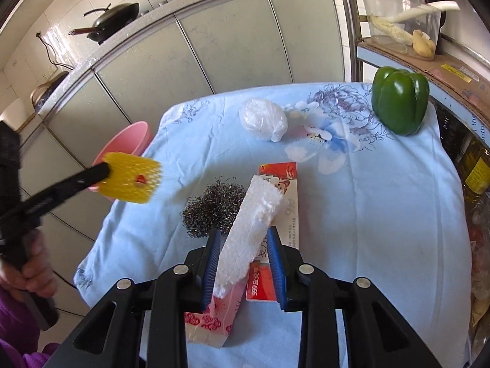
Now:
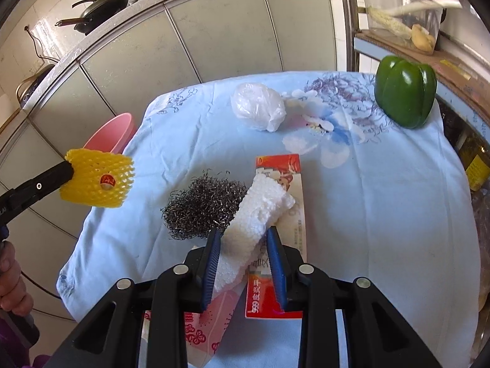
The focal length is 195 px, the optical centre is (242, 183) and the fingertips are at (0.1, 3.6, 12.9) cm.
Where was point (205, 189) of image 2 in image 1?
[217, 193]
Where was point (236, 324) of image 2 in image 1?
[243, 308]
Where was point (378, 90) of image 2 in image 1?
[374, 100]
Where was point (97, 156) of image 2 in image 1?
[132, 159]
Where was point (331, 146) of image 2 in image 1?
[328, 154]
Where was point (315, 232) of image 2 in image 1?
[309, 231]
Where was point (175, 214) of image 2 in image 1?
[191, 216]
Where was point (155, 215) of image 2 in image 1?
[172, 214]
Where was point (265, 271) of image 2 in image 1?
[264, 260]
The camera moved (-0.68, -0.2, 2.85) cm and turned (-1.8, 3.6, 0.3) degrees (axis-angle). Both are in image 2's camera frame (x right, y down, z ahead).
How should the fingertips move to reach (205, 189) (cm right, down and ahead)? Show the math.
Same point in image 1: (217, 193)
Lens distortion: small
Corrected for the turn = (217, 193) rotated by (1.8, -3.6, -0.3) degrees = (205, 187)
Shift in y = 187 - 189 = -2 px, too small to triangulate
Estimated depth ~ 16.6 cm
Right of the camera = (x - centre x) * depth / focal length = (205 - 242) * 16.6 / 195 = -3.1 cm
Down from the camera = (y - centre y) * depth / focal length = (189 - 183) * 16.6 / 195 = 0.5 cm
From the fingertips = (right, down, depth) - fingertips = (-3.1, 0.5, 16.6) - (0.1, 3.6, 12.9) = (-3.2, -3.1, 3.7) cm
Between the fingers? no
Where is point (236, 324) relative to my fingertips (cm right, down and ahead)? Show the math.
Same point in image 1: (243, 308)
Lens distortion: too large to triangulate
Estimated depth ~ 12.0 cm
Right of the camera ~ -0.5 cm
Down from the camera ~ 10.7 cm
From the fingertips = (right, down, depth) - fingertips = (-0.5, 10.7, 12.0) - (0.1, 3.6, 12.9) = (-0.6, 7.1, -0.9) cm
Between the fingers? no
